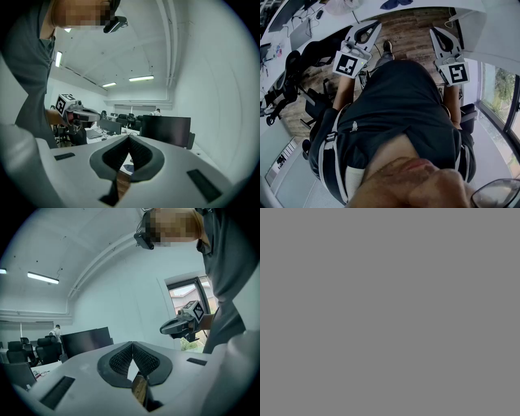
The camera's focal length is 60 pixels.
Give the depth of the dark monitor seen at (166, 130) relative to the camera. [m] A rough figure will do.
About 0.7 metres from the camera.

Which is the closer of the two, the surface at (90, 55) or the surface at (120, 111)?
The surface at (90, 55).

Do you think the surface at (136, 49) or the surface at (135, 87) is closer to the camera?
The closer one is the surface at (136, 49).

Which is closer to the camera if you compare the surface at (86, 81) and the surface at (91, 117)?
The surface at (91, 117).

